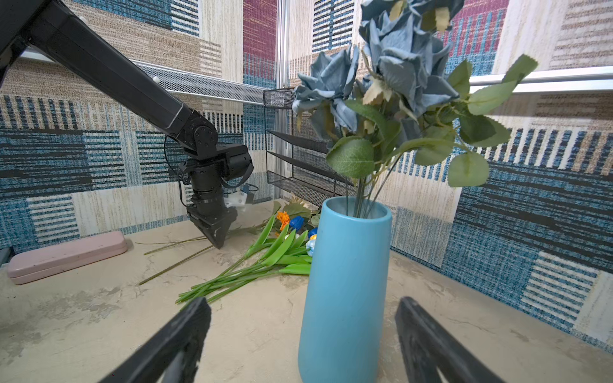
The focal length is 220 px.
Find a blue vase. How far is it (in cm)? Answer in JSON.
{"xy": [348, 280], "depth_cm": 20.5}
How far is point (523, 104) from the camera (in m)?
0.39
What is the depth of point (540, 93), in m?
0.36
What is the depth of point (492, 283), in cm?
46.1
